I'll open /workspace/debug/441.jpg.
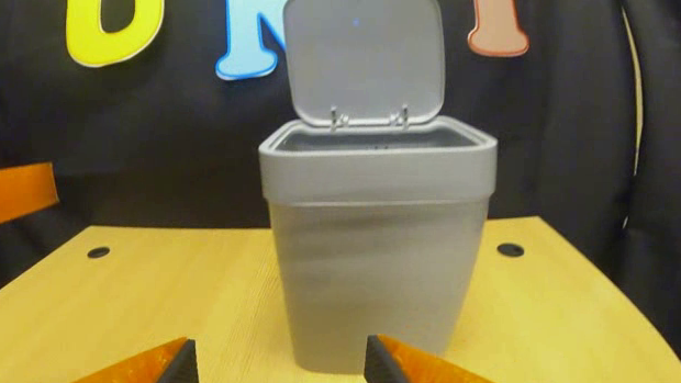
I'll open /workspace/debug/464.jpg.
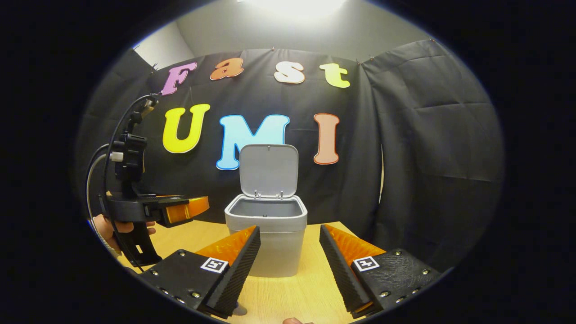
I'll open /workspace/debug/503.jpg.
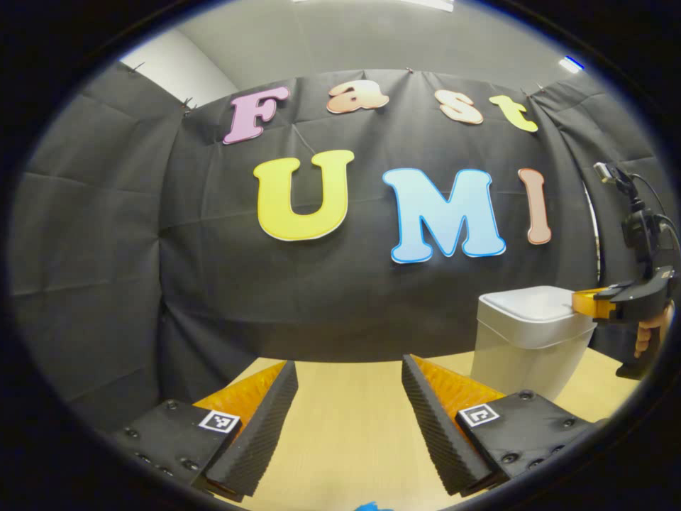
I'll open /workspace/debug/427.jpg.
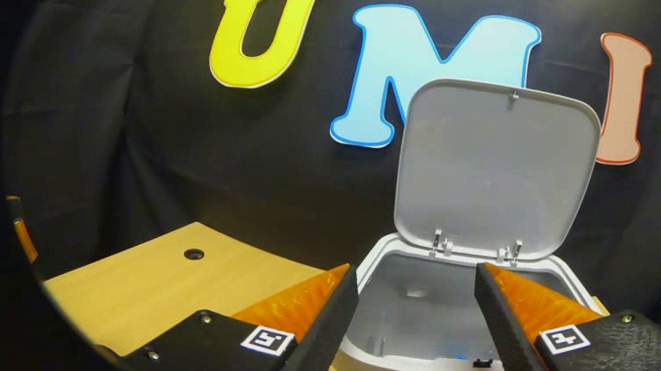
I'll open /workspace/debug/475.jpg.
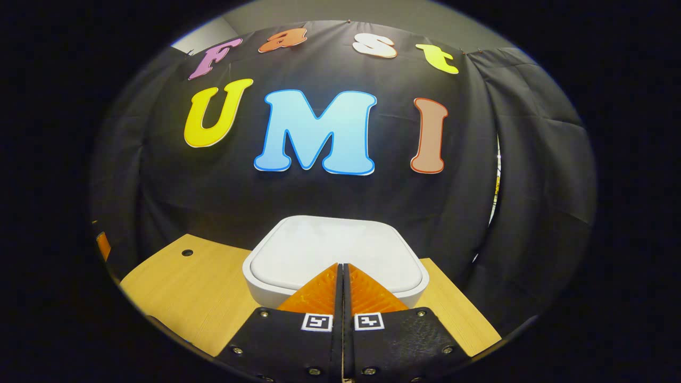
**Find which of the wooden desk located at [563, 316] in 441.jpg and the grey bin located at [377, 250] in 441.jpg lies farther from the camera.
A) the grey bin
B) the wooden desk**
B)

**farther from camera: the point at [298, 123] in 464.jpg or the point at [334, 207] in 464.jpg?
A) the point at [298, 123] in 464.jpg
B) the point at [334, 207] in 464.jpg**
B)

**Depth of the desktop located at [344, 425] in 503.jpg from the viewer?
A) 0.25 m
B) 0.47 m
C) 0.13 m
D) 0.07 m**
A)

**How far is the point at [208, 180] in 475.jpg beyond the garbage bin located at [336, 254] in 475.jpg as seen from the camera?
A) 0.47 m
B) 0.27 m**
B)

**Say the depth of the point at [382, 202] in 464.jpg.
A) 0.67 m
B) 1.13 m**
A)

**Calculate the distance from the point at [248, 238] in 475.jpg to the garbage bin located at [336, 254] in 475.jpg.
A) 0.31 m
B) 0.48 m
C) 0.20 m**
B)

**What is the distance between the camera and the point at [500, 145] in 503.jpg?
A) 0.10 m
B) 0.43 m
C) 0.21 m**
B)

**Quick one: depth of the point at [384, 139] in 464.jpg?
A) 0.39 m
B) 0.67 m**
B)

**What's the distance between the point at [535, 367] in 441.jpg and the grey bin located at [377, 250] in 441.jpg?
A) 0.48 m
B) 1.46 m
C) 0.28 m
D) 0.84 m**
C)

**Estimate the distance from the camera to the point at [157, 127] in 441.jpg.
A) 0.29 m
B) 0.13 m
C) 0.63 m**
C)

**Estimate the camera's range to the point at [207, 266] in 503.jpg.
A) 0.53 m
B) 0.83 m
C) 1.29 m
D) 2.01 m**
A)

